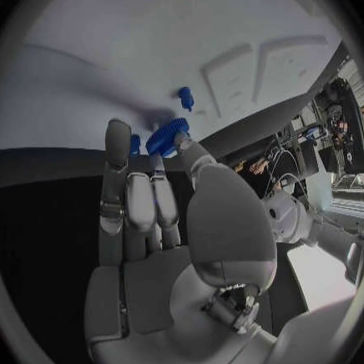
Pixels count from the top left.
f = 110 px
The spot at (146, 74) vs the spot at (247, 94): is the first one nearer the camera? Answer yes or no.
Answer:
Yes
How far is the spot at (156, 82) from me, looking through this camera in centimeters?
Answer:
The camera is 8.3 centimetres from the spot at (156, 82).
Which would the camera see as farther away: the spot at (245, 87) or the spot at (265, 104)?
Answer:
The spot at (265, 104), it's more distant.
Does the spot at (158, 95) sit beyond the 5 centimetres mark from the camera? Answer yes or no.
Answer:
Yes
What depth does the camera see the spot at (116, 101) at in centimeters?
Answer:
8.3 centimetres, roughly.
